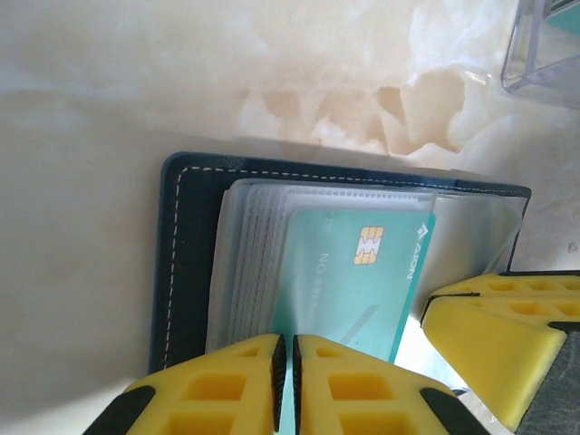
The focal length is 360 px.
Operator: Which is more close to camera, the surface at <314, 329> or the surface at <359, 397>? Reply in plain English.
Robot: The surface at <359, 397>.
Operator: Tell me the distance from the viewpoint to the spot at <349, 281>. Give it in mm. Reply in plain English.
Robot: 99 mm or so.
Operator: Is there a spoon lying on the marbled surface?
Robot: No, there is no spoon in view.
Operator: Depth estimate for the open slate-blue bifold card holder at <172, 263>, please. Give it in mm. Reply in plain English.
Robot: Depth: 80 mm.
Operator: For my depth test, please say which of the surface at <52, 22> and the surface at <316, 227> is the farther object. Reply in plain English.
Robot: The surface at <316, 227> is more distant.
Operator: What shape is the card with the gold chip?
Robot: It is a rectangle with rounded corners.
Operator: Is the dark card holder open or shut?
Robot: Open
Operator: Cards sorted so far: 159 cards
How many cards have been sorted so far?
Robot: So far, 159 cards have been sorted.
